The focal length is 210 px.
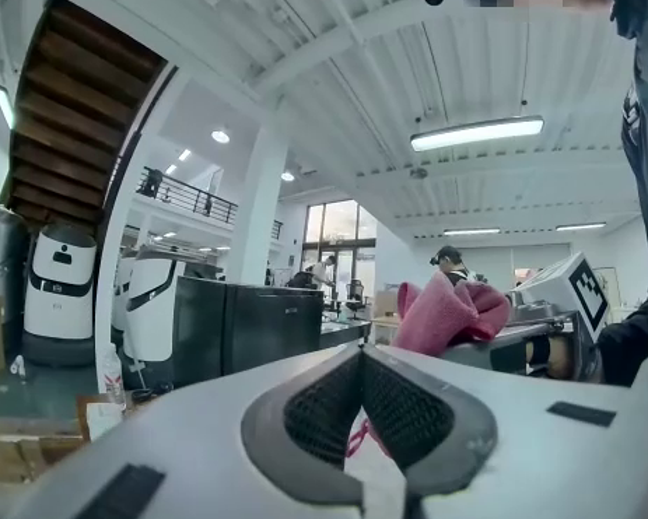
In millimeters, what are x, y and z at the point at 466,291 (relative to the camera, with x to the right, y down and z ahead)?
(84, 21, 108)

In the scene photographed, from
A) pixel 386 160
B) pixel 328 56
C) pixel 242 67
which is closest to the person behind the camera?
pixel 328 56

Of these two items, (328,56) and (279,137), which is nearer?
(328,56)

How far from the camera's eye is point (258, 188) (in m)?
1.62

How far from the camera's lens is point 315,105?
179.1 centimetres

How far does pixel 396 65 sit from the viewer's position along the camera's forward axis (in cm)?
119.2

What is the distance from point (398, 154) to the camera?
2.37 m

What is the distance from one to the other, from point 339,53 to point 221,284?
1788 mm

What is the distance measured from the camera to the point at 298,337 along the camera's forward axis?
75.6cm

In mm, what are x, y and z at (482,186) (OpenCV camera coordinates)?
(2483, -1137, 2660)

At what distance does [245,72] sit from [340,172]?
5.250 feet

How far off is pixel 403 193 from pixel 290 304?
10.915ft

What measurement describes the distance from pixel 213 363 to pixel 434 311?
0.65m

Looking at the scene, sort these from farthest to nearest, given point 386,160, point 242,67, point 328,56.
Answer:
point 386,160
point 242,67
point 328,56

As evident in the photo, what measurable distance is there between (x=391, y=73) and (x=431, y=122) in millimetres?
711

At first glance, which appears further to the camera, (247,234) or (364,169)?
(364,169)

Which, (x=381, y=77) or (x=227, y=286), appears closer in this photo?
(x=227, y=286)

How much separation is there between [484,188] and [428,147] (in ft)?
6.22

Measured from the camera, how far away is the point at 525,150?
163.0 cm

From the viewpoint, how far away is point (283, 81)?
4.455 ft

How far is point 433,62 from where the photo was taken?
1.08m

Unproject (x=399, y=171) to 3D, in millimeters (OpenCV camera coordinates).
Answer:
(1031, -1228, 2650)

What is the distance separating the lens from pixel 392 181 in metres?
2.72
